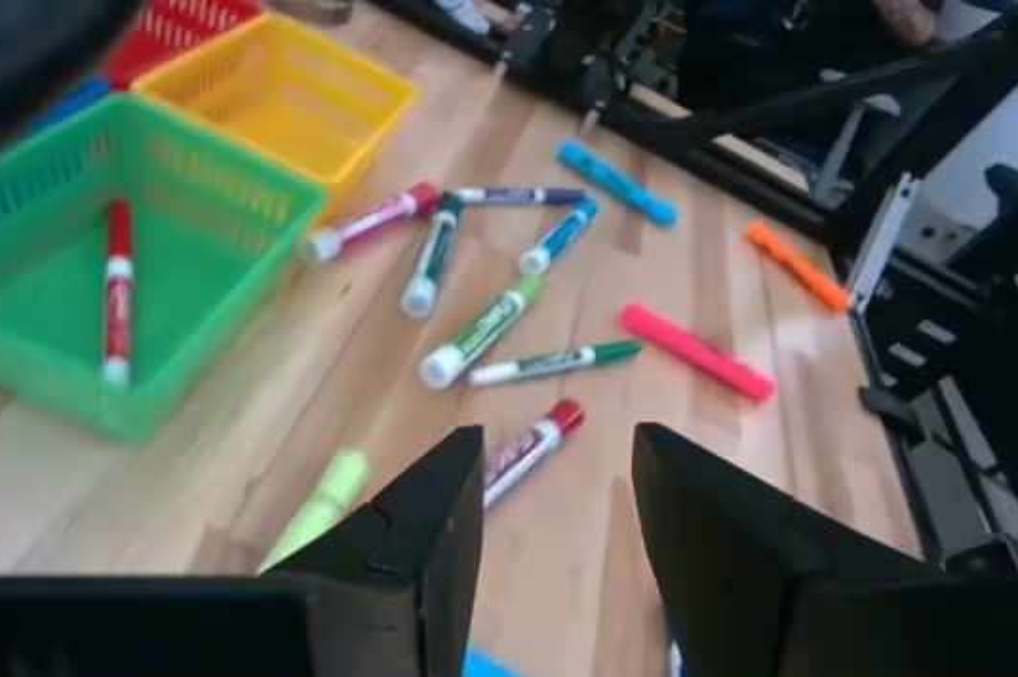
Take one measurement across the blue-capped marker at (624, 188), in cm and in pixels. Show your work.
Actual size ≈ 12.1 cm
Edge pixels: (562, 148), (674, 221)
Size in pixels = √((674 - 562)² + (221 - 148)²) = 134 px
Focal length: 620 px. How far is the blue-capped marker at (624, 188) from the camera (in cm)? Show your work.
Depth = focal length · actual size / size in pixels = 620 · 12.1 / 134 = 56.0 cm
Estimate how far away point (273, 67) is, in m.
0.427
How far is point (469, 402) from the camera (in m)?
0.336
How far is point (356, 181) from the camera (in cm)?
40.1
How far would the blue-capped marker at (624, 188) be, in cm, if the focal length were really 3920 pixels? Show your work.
Depth = focal length · actual size / size in pixels = 3920 · 12.1 / 134 = 354.0 cm
